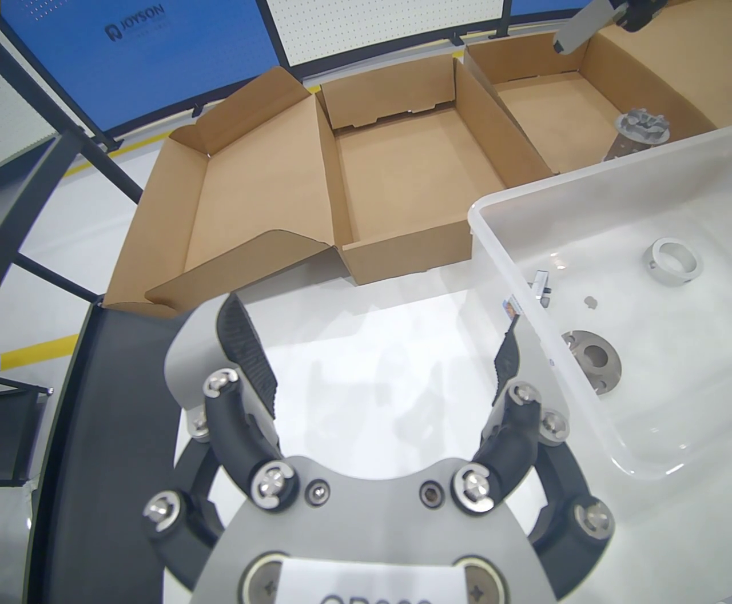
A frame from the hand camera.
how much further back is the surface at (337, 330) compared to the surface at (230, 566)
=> about 9.0 inches
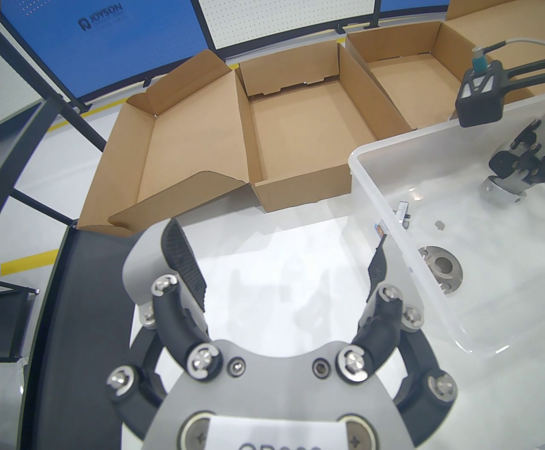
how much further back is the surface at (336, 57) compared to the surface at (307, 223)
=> about 4.4 inches
